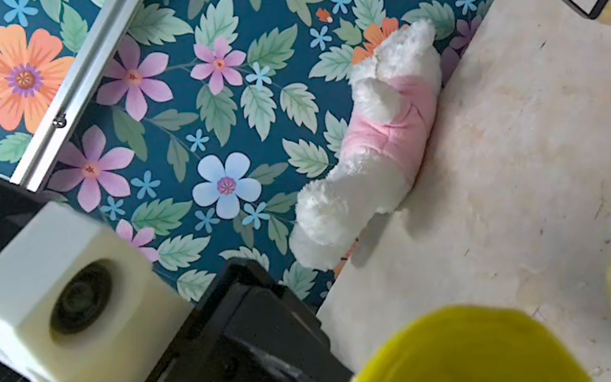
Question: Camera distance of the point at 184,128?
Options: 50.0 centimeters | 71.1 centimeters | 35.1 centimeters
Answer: 71.1 centimeters

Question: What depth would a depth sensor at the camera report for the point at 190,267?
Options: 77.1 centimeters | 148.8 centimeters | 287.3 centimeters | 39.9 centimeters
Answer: 77.1 centimeters

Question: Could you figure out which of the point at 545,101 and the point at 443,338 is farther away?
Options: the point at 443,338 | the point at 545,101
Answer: the point at 545,101

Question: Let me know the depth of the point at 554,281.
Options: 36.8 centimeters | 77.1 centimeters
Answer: 36.8 centimeters

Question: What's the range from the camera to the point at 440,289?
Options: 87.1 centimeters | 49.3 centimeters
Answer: 49.3 centimeters

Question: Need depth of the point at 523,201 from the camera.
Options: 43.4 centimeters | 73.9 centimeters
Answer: 43.4 centimeters

